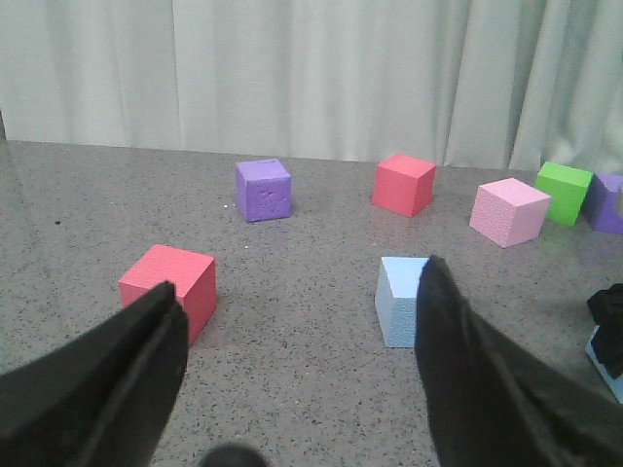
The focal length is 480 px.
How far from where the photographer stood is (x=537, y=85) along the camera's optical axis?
0.738m

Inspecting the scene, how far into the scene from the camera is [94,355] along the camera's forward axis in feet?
0.244

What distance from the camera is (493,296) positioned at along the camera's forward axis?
1.677 feet

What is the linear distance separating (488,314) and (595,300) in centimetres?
11.8

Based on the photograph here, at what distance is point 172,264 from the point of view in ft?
1.393

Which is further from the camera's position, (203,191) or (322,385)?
(203,191)

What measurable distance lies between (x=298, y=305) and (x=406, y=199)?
24.0 cm

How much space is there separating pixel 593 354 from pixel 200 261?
1.199ft

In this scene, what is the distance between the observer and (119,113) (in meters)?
0.783

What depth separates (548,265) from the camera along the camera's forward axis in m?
0.568

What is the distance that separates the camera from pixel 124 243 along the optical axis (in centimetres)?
55.9

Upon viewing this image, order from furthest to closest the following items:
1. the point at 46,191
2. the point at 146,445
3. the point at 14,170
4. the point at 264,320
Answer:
the point at 14,170, the point at 46,191, the point at 264,320, the point at 146,445

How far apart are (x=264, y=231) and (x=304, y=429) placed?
0.925 feet

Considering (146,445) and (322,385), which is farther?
(322,385)

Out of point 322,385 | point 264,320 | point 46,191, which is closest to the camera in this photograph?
point 322,385

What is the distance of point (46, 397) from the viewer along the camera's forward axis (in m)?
0.064

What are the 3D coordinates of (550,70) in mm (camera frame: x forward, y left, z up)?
(726, -359, 213)

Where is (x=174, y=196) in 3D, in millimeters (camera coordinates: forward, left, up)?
(667, 192, 22)

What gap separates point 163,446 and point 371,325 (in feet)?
0.688

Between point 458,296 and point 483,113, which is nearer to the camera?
point 458,296

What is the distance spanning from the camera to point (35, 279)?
1.622 feet

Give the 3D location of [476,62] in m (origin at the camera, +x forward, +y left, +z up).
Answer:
(0.718, -0.245, 0.223)

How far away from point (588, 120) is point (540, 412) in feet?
2.702
